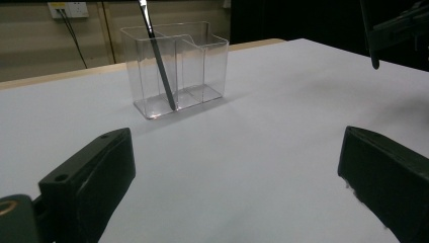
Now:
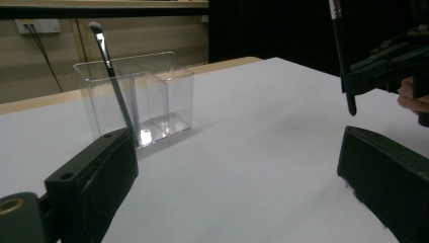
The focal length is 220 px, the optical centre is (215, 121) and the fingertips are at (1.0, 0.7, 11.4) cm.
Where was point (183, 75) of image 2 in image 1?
[219, 44]
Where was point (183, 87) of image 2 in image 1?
[219, 58]
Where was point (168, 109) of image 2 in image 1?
[204, 78]
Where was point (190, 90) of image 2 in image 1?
[225, 62]
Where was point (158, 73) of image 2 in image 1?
[193, 43]
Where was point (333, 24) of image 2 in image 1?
out of view
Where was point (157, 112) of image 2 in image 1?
[191, 82]
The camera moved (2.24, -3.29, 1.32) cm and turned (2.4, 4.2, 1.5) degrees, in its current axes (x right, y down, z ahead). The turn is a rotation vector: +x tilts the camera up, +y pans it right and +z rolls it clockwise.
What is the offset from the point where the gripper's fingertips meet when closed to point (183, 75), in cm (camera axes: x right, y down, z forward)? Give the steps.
Match in image 1: (219, 44)
Lens distortion: small
With the camera's turn undone = (219, 44) rotated by (-2.4, -4.2, -1.5) degrees = (201, 54)
Disparity in y = 54 - 75 = -21 px
Pixels from centre = 54 - 121 = -67 px
Depth = (focal length * move down - pixels from centre * move ahead) / disparity = (220 * (-3.29) - (-67) * 1.32) / (-21) = (-723.8 - (-88.44)) / (-21) = -635.36 / (-21) = 30.3 cm
Right of the camera = (x - centre x) * depth / focal length = (183 - 215) * 30.3 / 220 = -4.4 cm
Down from the camera = (y - centre y) * depth / focal length = (75 - 121) * 30.3 / 220 = -6.3 cm
Offset = (right, down, depth) - fingertips = (-4.4, -6.3, 30.3) - (1.0, 0.7, 11.4) = (-5.4, -7.0, 18.9) cm
Between the fingers? no
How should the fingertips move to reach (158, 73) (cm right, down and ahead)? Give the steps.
Match in image 1: (193, 43)
Lens distortion: small
With the camera's turn undone = (193, 43) rotated by (-2.4, -4.2, -1.5) degrees = (175, 53)
Disparity in y = 53 - 73 = -20 px
Pixels from centre = 53 - 121 = -68 px
Depth = (focal length * move down - pixels from centre * move ahead) / disparity = (220 * (-3.29) - (-68) * 1.32) / (-20) = (-723.8 - (-89.76)) / (-20) = -634.04 / (-20) = 31.7 cm
Right of the camera = (x - centre x) * depth / focal length = (158 - 215) * 31.7 / 220 = -8.2 cm
Down from the camera = (y - centre y) * depth / focal length = (73 - 121) * 31.7 / 220 = -6.9 cm
Offset = (right, down, depth) - fingertips = (-8.2, -6.9, 31.7) - (1.0, 0.7, 11.4) = (-9.2, -7.6, 20.3) cm
Between the fingers? no
